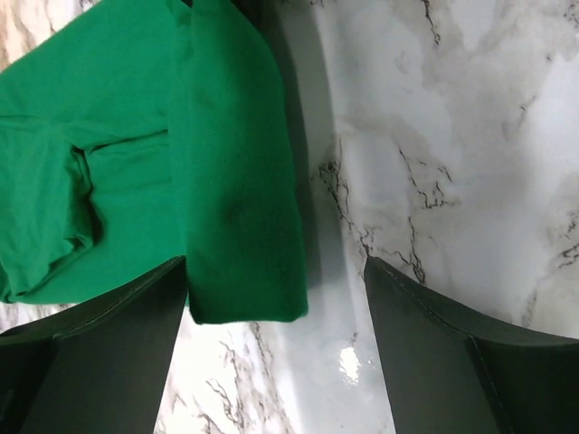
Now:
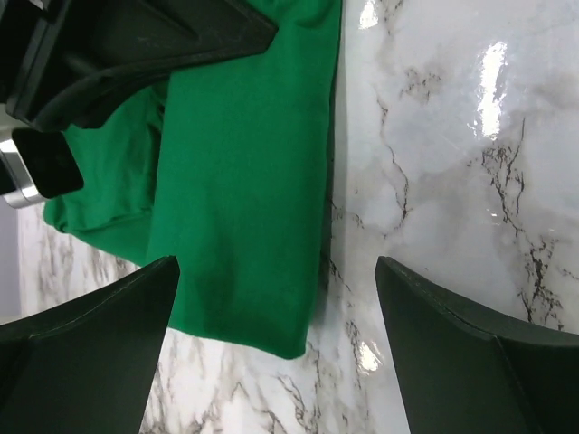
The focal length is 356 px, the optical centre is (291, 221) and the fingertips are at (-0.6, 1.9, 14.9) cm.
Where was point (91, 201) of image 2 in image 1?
[31, 259]
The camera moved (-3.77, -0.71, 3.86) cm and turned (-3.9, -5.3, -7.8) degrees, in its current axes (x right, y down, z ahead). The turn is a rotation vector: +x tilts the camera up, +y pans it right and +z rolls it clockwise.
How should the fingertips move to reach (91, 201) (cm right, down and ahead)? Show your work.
Same point in image 1: (31, 259)
Lens distortion: too large to triangulate
Depth ~ 31.2 cm
Right of the camera ~ -17.8 cm
Down from the camera ~ -1.8 cm
Offset = (right, down, depth) - fingertips = (-17.8, -1.8, 31.2) - (-0.6, 1.9, 14.9) = (-17.2, -3.7, 16.3) cm
Would the fingertips close on that exact spot? no
